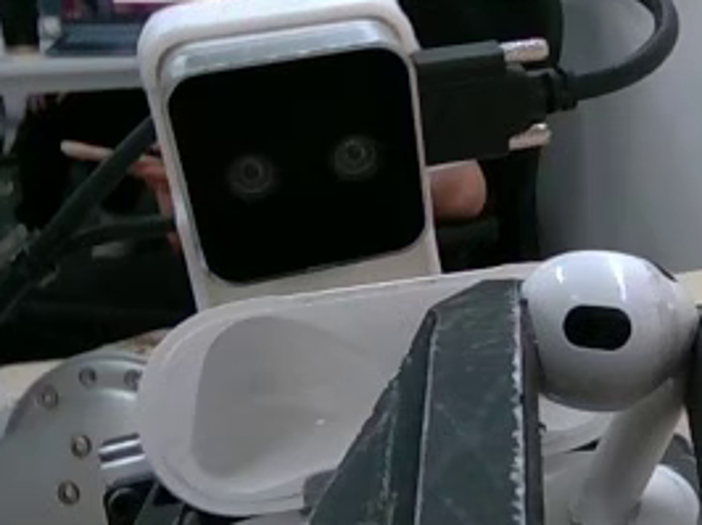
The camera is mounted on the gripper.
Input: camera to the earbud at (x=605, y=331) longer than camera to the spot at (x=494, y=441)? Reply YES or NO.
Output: YES.
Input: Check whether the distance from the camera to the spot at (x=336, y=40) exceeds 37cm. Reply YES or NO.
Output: NO.
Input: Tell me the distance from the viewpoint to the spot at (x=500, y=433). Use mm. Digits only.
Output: 68
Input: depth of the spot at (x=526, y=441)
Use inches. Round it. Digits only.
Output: 3
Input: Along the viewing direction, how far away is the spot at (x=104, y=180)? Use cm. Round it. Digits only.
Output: 25
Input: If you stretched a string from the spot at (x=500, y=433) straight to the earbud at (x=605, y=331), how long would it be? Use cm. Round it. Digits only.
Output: 3
